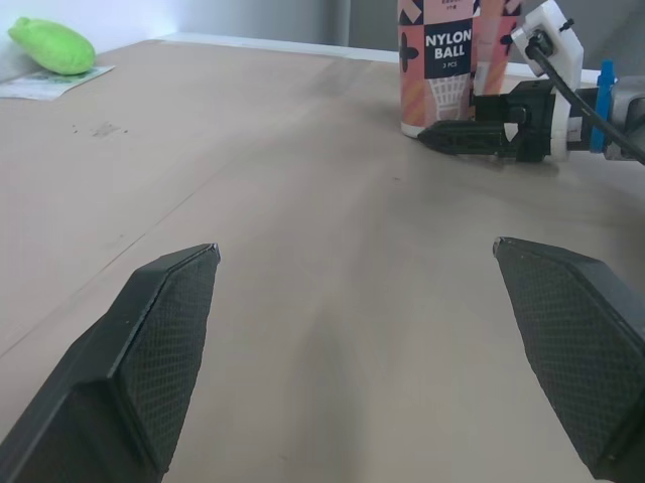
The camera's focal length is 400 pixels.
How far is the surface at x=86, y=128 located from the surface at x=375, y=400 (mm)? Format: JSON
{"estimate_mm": 388}
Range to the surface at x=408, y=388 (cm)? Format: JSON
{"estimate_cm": 16.4}
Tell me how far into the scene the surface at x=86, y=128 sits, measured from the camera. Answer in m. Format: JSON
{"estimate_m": 0.389}
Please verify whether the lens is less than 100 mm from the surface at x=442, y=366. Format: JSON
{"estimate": false}
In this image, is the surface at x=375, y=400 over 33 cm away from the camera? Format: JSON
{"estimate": false}
